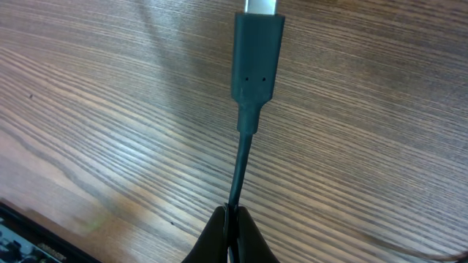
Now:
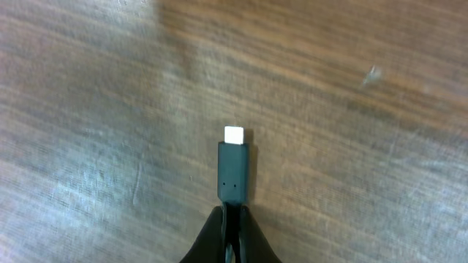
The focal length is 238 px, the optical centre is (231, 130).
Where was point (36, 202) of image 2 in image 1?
[131, 72]
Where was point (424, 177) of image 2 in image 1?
[308, 22]
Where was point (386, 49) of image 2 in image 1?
out of view
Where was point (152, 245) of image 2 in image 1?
[185, 83]
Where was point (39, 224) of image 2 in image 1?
[133, 83]
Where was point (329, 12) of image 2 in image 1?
out of view
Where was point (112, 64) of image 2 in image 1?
out of view
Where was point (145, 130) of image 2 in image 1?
[176, 24]
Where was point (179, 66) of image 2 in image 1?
out of view
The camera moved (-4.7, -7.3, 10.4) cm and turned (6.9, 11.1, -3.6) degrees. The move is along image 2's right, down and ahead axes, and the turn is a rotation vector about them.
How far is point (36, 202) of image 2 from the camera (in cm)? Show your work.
Same point in image 1: (131, 72)
Lens distortion: small
With the camera's turn undone = (131, 72) rotated by (-6.9, -11.1, 3.6) degrees = (78, 89)
Shift in y = 89 − 202 = -113 px
Pixels from centre = 89 − 130 = -41 px
Depth = (focal length × move down − pixels from centre × move ahead) / shift = (238 × (-7.3) − (-41) × 10.4) / (-113) = (-1737.4 − (-426.4)) / (-113) = -1311 / (-113) = 11.6 cm
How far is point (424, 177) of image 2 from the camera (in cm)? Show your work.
Same point in image 1: (308, 22)
Lens distortion: small
With the camera's turn undone = (308, 22) rotated by (-6.9, -11.1, 3.6) degrees = (262, 62)
Shift in x = 262 − 424 = -162 px
Pixels from centre = 262 − 231 = 31 px
Depth = (focal length × move right − pixels from centre × move ahead) / shift = (238 × (-4.7) − 31 × 10.4) / (-162) = (-1118.6 − 322.4) / (-162) = -1441 / (-162) = 8.9 cm
